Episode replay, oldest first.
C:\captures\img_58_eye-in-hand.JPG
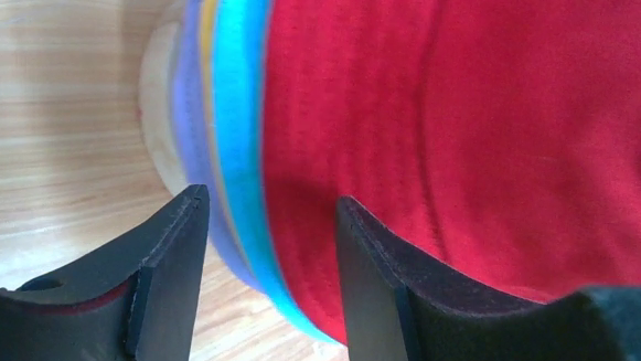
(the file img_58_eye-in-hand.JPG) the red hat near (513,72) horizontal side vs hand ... Right
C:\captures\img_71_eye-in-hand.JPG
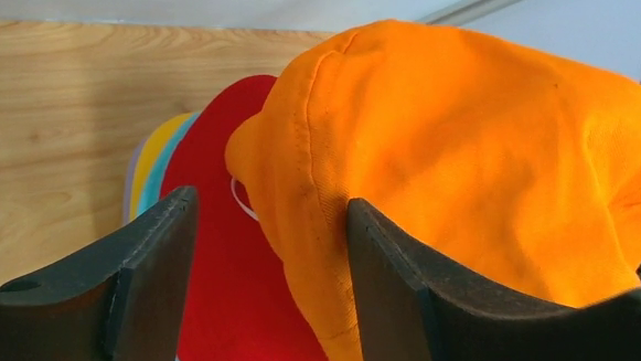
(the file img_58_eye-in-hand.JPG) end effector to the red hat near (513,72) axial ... 0.019 metres
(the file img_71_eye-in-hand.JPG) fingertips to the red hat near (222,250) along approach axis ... 0.049 metres
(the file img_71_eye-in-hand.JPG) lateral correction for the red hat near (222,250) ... Left
